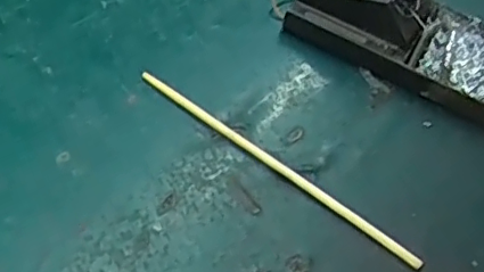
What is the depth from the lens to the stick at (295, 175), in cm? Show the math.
Edges: (142, 73), (422, 267)
Physical size parallel to the image plane ≈ 19.7 cm
Size in the image = √((422 - 142)² + (267 - 73)²) = 341 px
Focal length ≈ 640 px
Depth = focal length · physical size / size in the image = 640 · 19.7 / 341 = 37.0 cm
